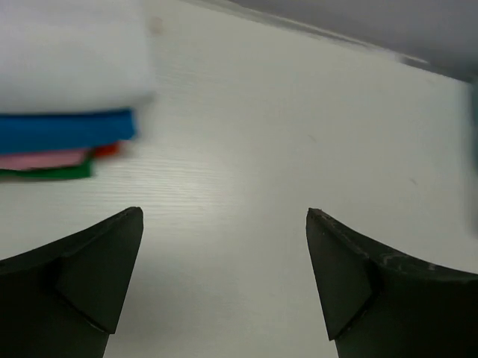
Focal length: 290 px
- forward gap from the jaw tips along the approach axis to the cloth at (24, 133) (cm): 9.6
- the cloth at (24, 133) side-to-side offset relative to the gripper (cm; use signs: + is right): -16.4
